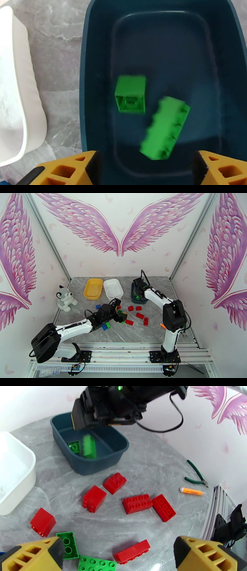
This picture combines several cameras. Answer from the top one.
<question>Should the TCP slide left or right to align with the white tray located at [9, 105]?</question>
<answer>Left</answer>
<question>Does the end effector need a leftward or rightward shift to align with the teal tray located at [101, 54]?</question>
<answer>Left</answer>
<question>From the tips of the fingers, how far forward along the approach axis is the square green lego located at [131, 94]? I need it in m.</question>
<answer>0.085 meters</answer>
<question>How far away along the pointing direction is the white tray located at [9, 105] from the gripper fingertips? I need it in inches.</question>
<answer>4.1 inches</answer>
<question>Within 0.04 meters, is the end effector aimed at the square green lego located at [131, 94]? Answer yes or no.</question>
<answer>Yes</answer>
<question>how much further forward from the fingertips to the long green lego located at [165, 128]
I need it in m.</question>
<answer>0.062 meters</answer>
